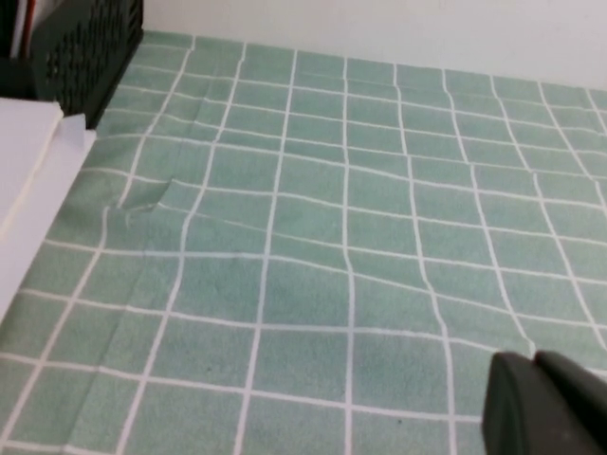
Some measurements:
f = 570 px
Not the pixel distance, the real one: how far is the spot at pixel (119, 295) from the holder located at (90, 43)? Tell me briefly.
About 7.0 inches apart.
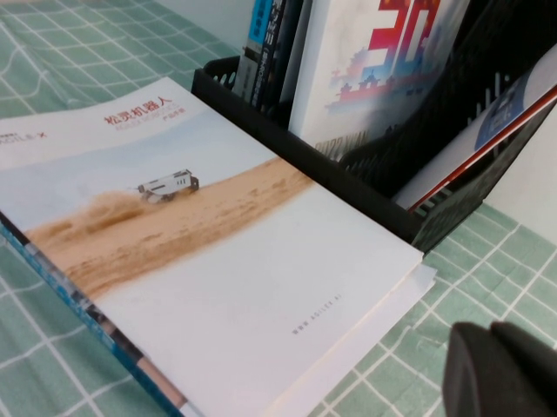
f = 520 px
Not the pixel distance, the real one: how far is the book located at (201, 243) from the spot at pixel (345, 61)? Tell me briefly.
About 7.5 inches apart.
